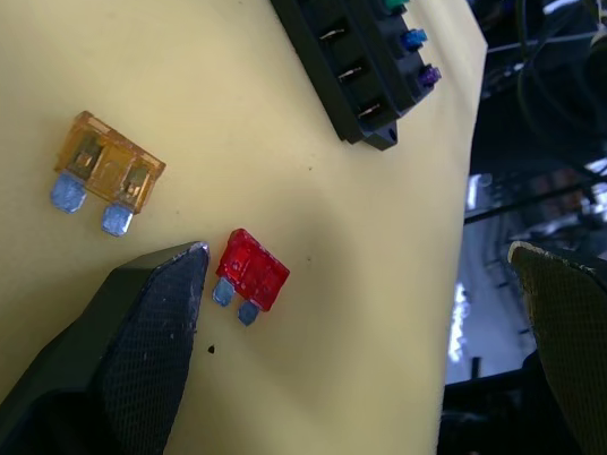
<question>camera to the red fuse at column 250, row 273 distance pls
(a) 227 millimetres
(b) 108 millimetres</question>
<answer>(b) 108 millimetres</answer>
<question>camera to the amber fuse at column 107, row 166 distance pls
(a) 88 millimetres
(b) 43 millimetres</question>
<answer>(a) 88 millimetres</answer>
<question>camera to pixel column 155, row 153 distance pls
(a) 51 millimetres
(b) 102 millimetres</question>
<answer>(b) 102 millimetres</answer>
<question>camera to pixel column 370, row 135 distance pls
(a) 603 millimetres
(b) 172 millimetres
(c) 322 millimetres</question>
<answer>(b) 172 millimetres</answer>
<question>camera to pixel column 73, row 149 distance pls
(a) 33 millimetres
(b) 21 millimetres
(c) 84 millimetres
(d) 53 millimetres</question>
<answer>(c) 84 millimetres</answer>
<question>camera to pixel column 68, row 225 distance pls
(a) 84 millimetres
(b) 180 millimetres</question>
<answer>(a) 84 millimetres</answer>
